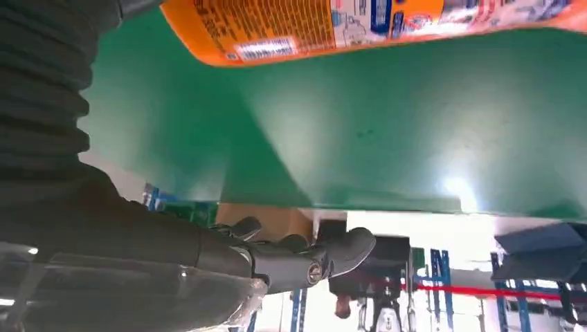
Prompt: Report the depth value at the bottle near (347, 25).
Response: 140 millimeters.

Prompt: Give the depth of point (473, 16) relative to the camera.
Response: 132 millimeters.

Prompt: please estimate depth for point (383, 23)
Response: 137 millimeters.

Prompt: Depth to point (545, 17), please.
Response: 133 millimeters.

